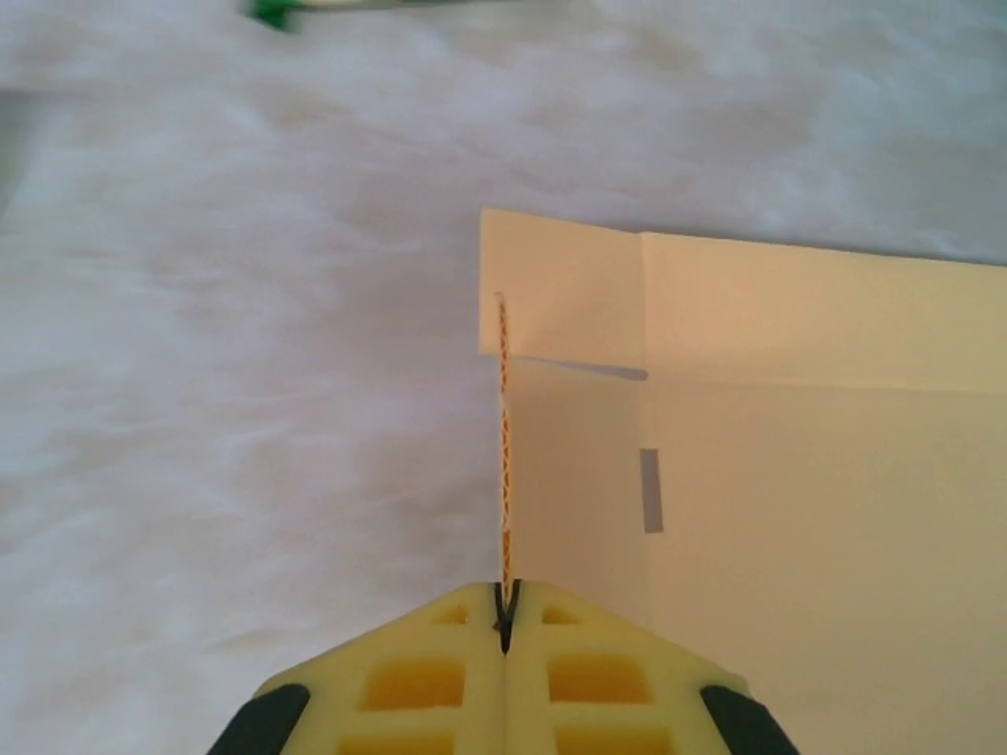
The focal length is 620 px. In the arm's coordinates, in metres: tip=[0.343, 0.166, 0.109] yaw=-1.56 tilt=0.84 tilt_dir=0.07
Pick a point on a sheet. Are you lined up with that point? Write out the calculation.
Sheet: at (787, 486)
Where the gripper would land if it went straight down: (527, 626)
Error right in the image ≈ 0.081 m
Error up in the image ≈ 0.040 m
Image right, in the arm's axes = (cos(yaw), sin(yaw)) = (cos(-1.56), sin(-1.56)) = (0.011, -1.000)
Image up, in the arm's axes = (-sin(yaw), cos(yaw)) = (1.000, 0.011)
Move = error right × image right + error up × image up = 0.081 × (0.011, -1.000) + 0.040 × (1.000, 0.011) = (0.041, -0.081) m
Target = tip + move = (0.343, 0.166) + (0.041, -0.081) = (0.384, 0.085) m
Length of the move = √(0.041² + (-0.081)²) = 0.091 m
Lined up (within 0.02 m)? 0.091 ≥ 0.02, so no
